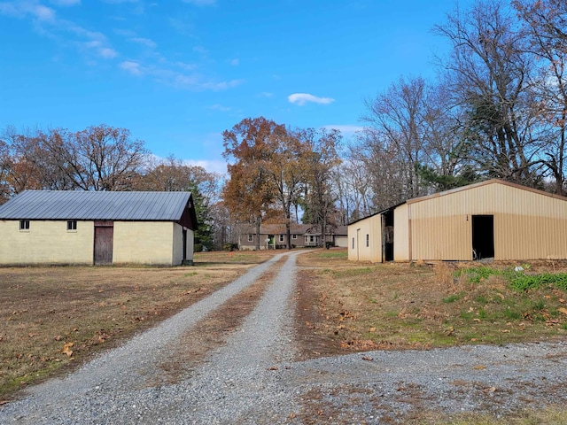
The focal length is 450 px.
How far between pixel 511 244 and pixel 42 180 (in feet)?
150

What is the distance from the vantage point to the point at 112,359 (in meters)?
6.13

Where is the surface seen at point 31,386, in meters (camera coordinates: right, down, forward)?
(-2.80, 1.93, 4.98)

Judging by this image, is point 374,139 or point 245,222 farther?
point 245,222

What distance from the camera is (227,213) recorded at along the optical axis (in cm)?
7756

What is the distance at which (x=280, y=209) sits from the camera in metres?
54.8

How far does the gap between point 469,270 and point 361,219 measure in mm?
16938

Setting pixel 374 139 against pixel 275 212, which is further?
pixel 275 212

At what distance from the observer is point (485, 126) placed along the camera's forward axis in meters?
26.5

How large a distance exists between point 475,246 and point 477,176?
203 inches

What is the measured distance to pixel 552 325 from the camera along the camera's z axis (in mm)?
7871

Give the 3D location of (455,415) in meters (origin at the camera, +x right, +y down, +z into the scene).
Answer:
(1.47, 1.74, 3.84)

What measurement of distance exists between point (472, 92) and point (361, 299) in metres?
18.5

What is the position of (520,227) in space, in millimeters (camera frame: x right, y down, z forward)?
(10662, 658, 20188)

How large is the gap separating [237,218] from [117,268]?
30.5 meters

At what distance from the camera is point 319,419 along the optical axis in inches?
151

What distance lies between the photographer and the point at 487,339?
23.1 feet

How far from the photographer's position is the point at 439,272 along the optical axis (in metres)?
12.8

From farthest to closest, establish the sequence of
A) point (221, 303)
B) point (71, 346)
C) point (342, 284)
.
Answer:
1. point (342, 284)
2. point (221, 303)
3. point (71, 346)

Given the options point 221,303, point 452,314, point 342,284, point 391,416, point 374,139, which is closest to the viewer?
point 391,416

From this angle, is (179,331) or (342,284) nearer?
(179,331)

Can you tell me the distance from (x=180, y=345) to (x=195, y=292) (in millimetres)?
7159

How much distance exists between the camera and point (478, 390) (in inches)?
176
